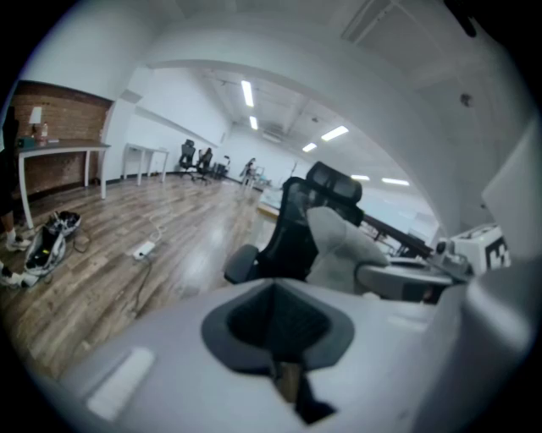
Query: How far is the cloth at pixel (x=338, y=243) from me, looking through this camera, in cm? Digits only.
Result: 13
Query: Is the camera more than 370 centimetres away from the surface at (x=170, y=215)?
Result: No
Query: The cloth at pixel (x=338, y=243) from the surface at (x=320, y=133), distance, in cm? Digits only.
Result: 545
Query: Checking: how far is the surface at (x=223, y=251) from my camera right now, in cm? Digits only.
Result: 134
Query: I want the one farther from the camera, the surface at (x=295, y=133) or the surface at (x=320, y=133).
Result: surface at (x=295, y=133)
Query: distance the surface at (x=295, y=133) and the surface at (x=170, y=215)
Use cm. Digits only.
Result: 557
